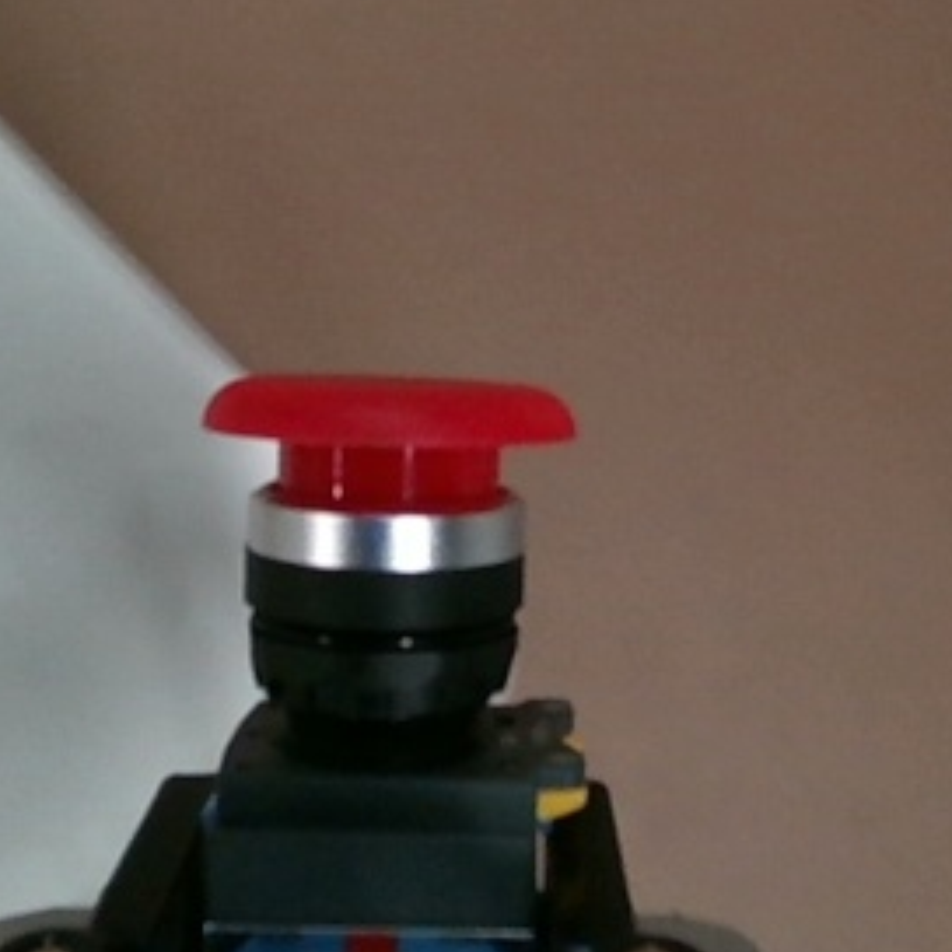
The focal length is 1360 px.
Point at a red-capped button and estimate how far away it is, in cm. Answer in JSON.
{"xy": [369, 442], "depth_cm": 13.6}
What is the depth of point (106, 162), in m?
0.464
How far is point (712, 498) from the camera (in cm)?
46.9
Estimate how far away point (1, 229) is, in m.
0.314
